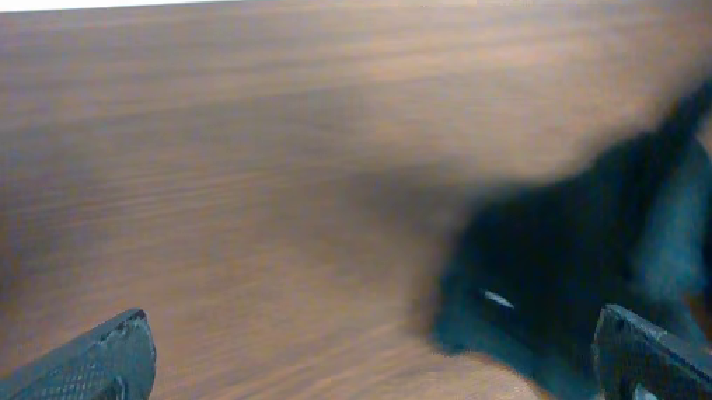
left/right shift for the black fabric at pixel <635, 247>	14.7 centimetres to the right.
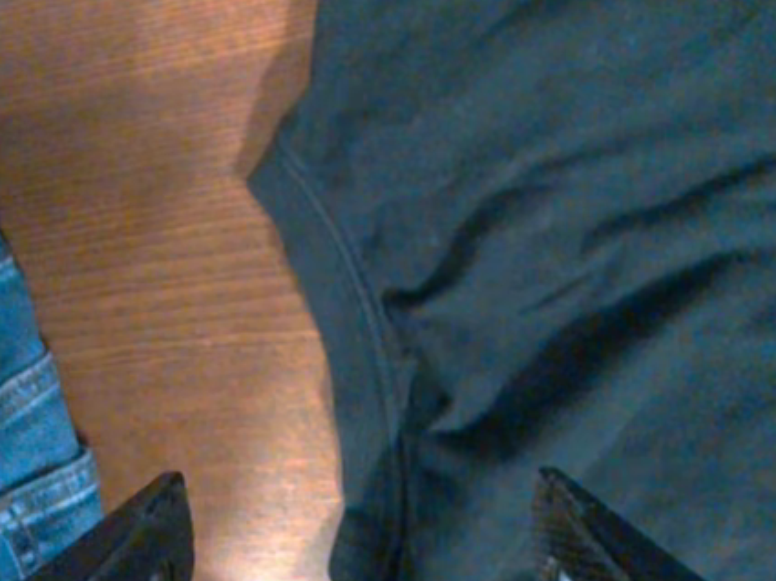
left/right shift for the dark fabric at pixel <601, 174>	7.8 centimetres to the right.
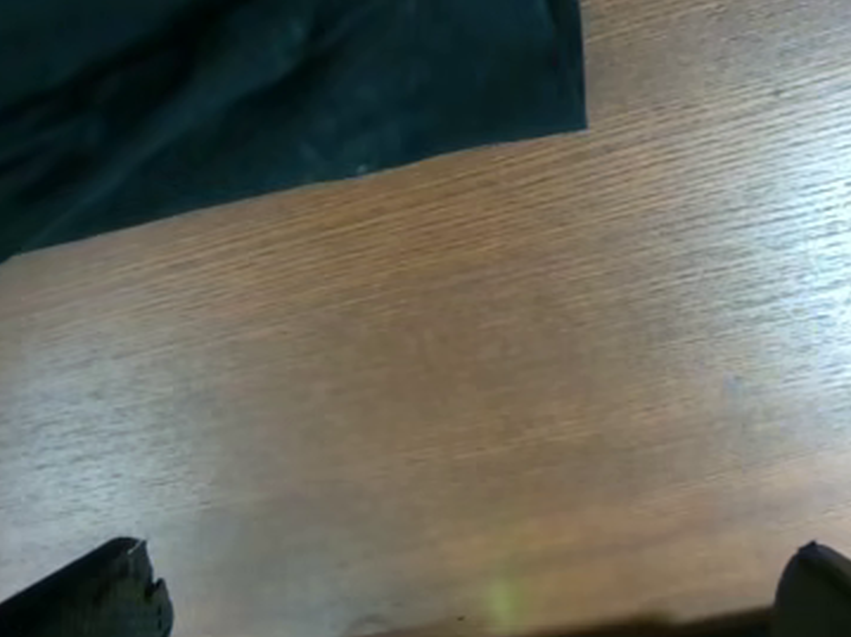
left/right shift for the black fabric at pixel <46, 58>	12.2 centimetres to the left.
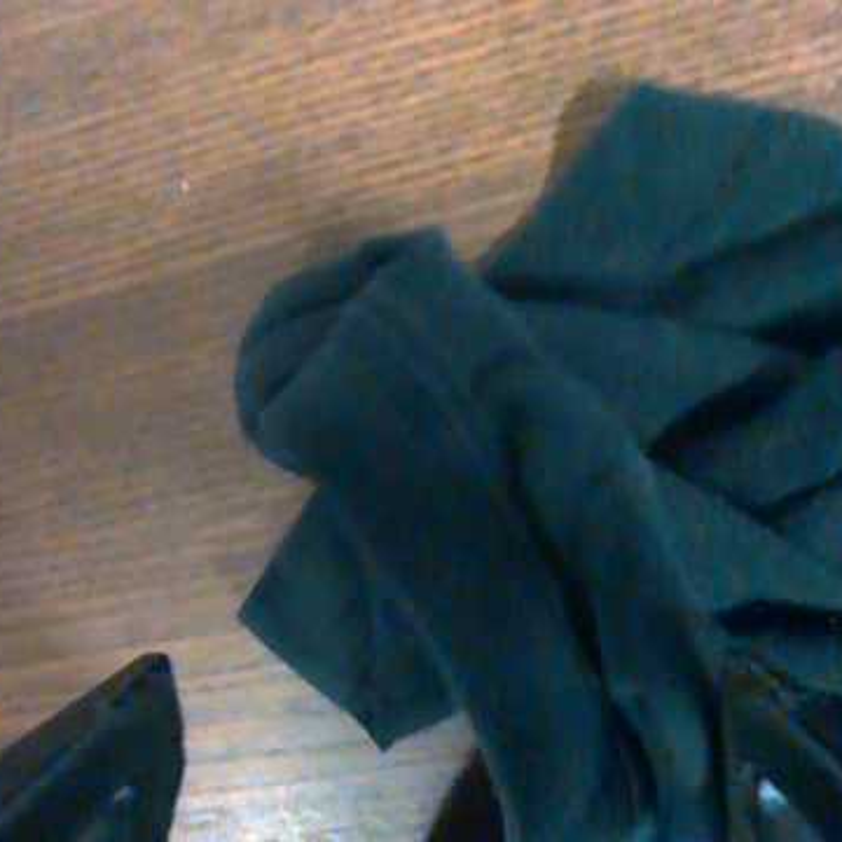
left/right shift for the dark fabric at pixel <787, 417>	5.5 centimetres to the right.
